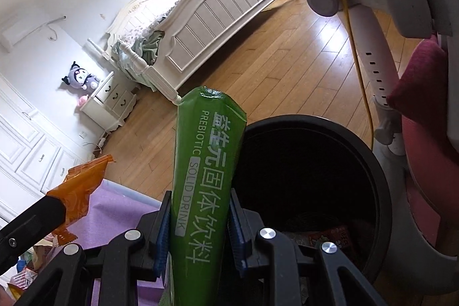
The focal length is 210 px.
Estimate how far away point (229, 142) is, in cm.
12.1
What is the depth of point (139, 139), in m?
1.864
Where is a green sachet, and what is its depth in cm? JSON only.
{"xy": [211, 122], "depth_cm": 12.2}
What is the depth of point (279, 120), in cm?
24.8
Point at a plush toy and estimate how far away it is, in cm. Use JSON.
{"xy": [77, 78], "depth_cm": 243.1}
